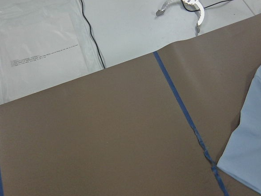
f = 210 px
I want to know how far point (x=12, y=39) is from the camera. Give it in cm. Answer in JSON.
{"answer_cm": 63.9}
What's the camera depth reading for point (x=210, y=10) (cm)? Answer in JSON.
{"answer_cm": 69.5}
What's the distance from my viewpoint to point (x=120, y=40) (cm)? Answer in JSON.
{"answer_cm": 64.3}
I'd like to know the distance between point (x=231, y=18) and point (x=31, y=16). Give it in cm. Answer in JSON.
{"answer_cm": 65.4}
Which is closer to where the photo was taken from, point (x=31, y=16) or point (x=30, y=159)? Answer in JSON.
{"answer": "point (x=30, y=159)"}
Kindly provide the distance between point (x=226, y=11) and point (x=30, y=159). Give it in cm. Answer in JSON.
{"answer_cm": 72.5}
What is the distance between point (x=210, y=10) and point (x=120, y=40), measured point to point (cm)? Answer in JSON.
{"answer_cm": 32.2}
